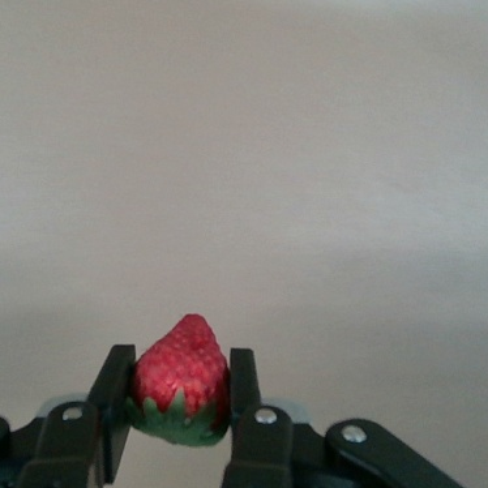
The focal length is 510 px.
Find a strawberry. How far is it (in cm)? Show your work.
Position in the image: (180, 379)
Opposite edges: (178, 322), (178, 444)
Size in the image = 444 - 322 = 122 px
Physical size ~ 3.4 cm
Distance = focal length * physical size / size in the image = 510 * 3.4 / 122 = 14.2 cm
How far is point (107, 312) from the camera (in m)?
0.328
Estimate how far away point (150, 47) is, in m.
0.343
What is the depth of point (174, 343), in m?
0.144
